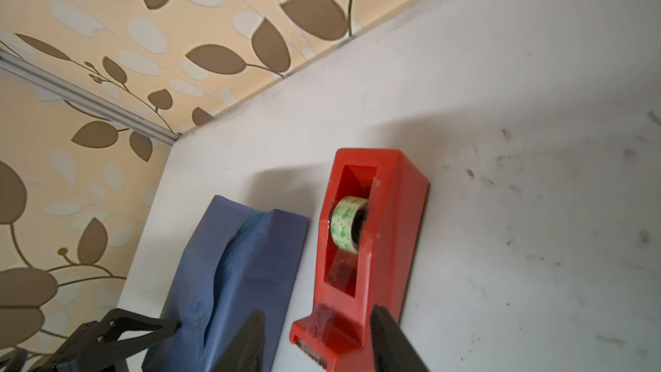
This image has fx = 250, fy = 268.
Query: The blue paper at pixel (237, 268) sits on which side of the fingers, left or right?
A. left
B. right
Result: A
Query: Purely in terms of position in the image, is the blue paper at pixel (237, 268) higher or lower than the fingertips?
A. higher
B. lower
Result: A
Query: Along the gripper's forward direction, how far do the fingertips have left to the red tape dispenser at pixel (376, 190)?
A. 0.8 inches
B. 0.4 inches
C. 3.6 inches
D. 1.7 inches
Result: C
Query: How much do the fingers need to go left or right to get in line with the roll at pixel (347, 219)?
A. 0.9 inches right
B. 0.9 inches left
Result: A
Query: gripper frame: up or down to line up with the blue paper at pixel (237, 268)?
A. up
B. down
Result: B
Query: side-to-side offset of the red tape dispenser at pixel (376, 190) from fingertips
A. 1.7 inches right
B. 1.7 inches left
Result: A
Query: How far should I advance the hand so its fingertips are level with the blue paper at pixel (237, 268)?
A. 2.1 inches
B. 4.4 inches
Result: B
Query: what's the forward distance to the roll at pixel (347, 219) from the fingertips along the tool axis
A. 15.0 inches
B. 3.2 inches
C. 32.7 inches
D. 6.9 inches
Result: B
